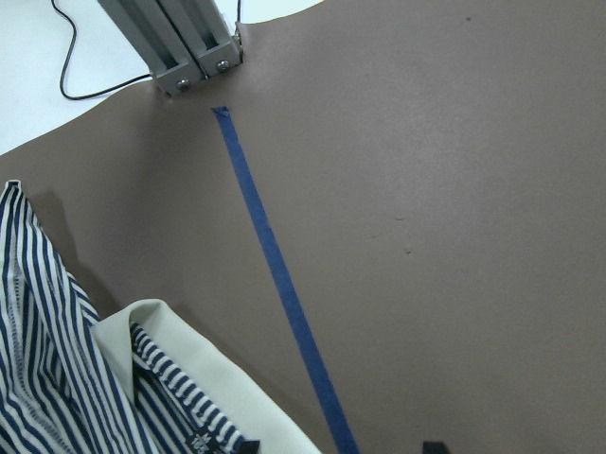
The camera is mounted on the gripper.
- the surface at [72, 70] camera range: 546 mm
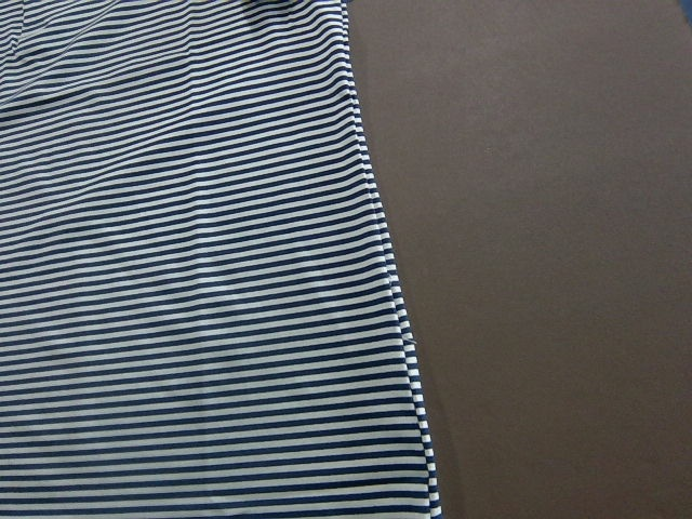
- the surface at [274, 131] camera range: 312 mm
